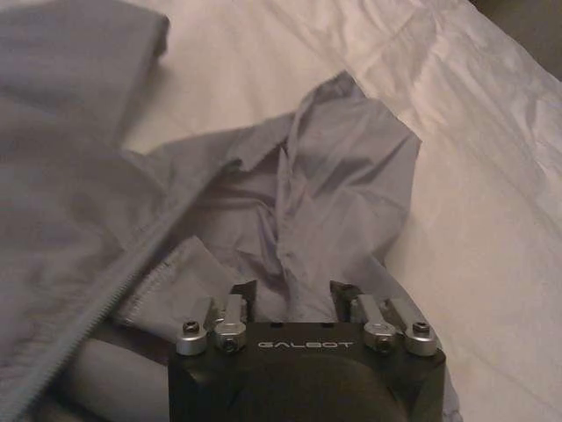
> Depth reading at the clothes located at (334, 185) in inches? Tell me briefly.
I'd estimate 12.6 inches.
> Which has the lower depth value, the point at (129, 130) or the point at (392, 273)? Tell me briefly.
The point at (129, 130), it seems.
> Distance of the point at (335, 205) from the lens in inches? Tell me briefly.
It's roughly 12.2 inches from the lens.
